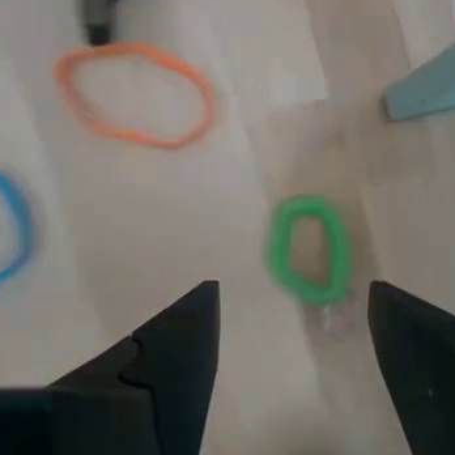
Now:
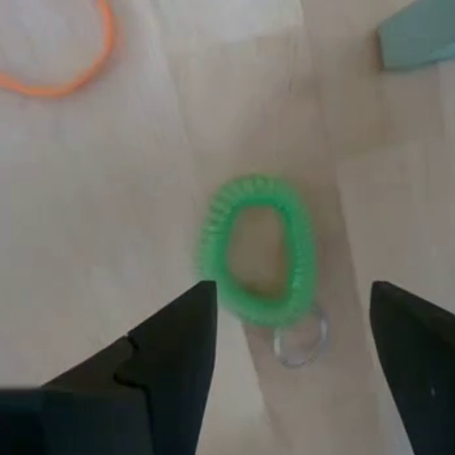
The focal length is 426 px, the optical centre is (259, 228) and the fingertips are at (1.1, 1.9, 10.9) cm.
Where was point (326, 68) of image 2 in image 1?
[348, 124]
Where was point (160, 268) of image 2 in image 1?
[239, 263]
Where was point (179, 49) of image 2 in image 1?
[250, 115]
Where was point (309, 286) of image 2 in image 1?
[345, 277]
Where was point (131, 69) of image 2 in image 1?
[220, 130]
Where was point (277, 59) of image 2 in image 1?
[314, 120]
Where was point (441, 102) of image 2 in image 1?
[432, 143]
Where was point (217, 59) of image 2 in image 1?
[275, 120]
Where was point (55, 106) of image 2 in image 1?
[173, 154]
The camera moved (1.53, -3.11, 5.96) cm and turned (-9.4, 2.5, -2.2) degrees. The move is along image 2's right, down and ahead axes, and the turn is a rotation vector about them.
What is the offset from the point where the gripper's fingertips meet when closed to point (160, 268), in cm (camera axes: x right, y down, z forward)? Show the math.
In image 1: (239, 263)
Lens distortion: small
Corrected for the turn = (239, 263) rotated by (9.4, -2.5, 2.2) degrees = (220, 192)
Parallax in y = 192 - 268 = -76 px
Pixels from centre = 192 - 228 = -36 px
Depth = (focal length · move down - pixels from centre · move ahead) / parallax = (426 · (-3.11) - (-36) · 5.96) / (-76) = (-1324.86 - (-214.56)) / (-76) = -1110.3 / (-76) = 14.6 cm
Right of the camera = (x - centre x) · depth / focal length = (160 - 259) · 14.6 / 426 = -3.4 cm
Down from the camera = (y - centre y) · depth / focal length = (268 - 228) · 14.6 / 426 = 1.4 cm
Offset = (right, down, depth) - fingertips = (-3.4, 1.4, 14.6) - (1.1, 1.9, 10.9) = (-4.5, -0.5, 3.7) cm
Between the fingers? no
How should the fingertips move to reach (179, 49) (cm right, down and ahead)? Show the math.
In image 1: (250, 115)
Lens distortion: small
Corrected for the turn = (250, 115) rotated by (9.4, -2.5, 2.2) degrees = (236, 35)
Parallax in x = 236 - 179 = 57 px
Pixels from centre = 236 - 259 = -23 px
Depth = (focal length · move right - pixels from centre · move ahead) / parallax = (426 · 1.53 - (-23) · 5.96) / 57 = (651.78 - (-137.08)) / 57 = 788.86 / 57 = 13.8 cm
Right of the camera = (x - centre x) · depth / focal length = (179 - 259) · 13.8 / 426 = -2.6 cm
Down from the camera = (y - centre y) · depth / focal length = (49 - 228) · 13.8 / 426 = -5.8 cm
Offset = (right, down, depth) - fingertips = (-2.6, -5.8, 13.8) - (1.1, 1.9, 10.9) = (-3.7, -7.7, 2.9) cm
Between the fingers? no
